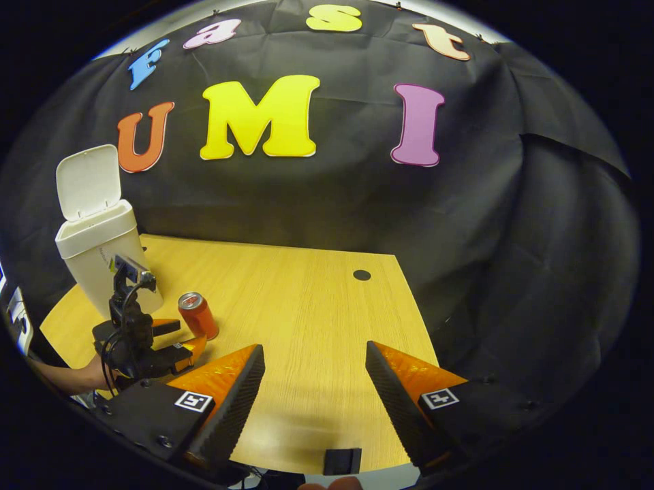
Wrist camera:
distance from camera to the spot at (x=466, y=270)?
0.695 metres
the depth at the can located at (x=198, y=315)?
0.319 metres
Which of these is closer to the viewer: the spot at (x=387, y=183) or the spot at (x=304, y=122)?
The spot at (x=304, y=122)
Which of the spot at (x=338, y=302) and the spot at (x=452, y=250) is at the greater distance from the camera?
The spot at (x=452, y=250)
Between the spot at (x=174, y=369) and the can located at (x=198, y=315), how far is it?
0.140 metres
I'd like the distance from the camera to the spot at (x=174, y=369).
0.190 metres
In this picture, how far from the camera is the spot at (x=420, y=229)?
0.648 metres
What distance separates the spot at (x=420, y=229) from the spot at (x=452, y=250)?
0.158 metres
